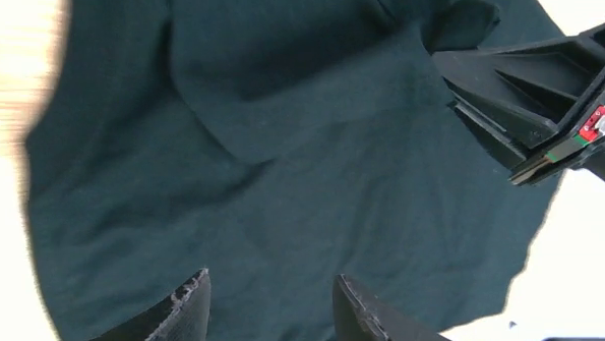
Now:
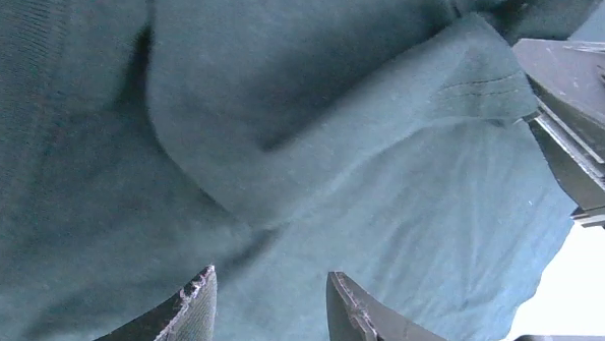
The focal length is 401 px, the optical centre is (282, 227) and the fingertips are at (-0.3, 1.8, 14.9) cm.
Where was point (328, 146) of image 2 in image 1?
[296, 111]
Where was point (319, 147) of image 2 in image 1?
[289, 110]
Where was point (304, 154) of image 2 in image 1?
[278, 113]
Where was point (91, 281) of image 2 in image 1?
[136, 193]
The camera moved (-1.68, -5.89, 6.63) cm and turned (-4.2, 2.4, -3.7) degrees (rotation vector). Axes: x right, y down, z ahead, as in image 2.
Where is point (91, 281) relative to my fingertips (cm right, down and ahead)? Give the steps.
Match in image 1: (136, 193)
Lens distortion: small
With the camera's turn undone = (136, 193) rotated by (4.2, -2.4, 3.7) degrees = (119, 152)
Parallax in y = 152 - 281 = -129 px
Pixels from centre = 152 - 227 = -75 px
Depth = (focal length · move down - pixels from centre · move ahead) / parallax = (401 · (-5.89) - (-75) · 6.63) / (-129) = (-2361.89 - (-497.25)) / (-129) = -1864.64 / (-129) = 14.5 cm
Right of the camera ≈ -7.0 cm
Down from the camera ≈ 2.0 cm
From the fingertips = (right, down, depth) - fingertips = (-7.0, 2.0, 14.5) - (-0.3, 1.8, 14.9) = (-6.7, 0.2, -0.4) cm
Between the fingers? no
